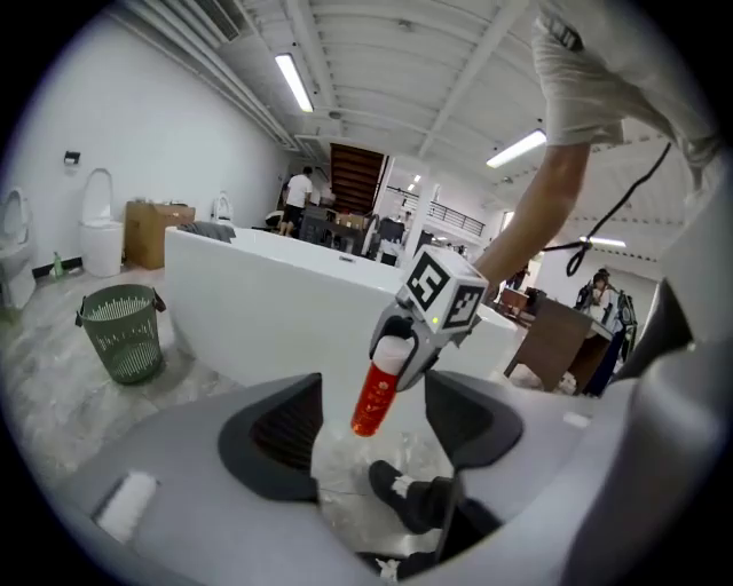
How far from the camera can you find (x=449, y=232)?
7.632m

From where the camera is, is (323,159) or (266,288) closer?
(266,288)

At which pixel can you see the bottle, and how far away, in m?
(377, 390), 0.250 m

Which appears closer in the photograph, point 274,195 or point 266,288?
point 266,288

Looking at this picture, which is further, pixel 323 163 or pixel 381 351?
pixel 323 163

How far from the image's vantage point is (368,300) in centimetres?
44.9

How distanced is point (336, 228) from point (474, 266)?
3.037 meters

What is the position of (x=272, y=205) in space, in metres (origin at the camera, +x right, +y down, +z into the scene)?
(-2.529, -2.235, 3.876)

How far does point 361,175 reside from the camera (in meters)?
3.867

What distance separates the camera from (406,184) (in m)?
4.734

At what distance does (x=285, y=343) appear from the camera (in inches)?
19.62

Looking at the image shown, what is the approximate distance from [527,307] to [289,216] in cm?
656.8

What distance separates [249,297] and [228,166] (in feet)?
11.172

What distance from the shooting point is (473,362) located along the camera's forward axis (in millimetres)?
499

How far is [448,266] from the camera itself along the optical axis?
166 mm

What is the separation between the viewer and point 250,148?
2345mm

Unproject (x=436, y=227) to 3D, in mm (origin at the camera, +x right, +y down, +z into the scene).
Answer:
(3203, -3025, 7572)

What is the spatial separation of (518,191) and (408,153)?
260.6cm
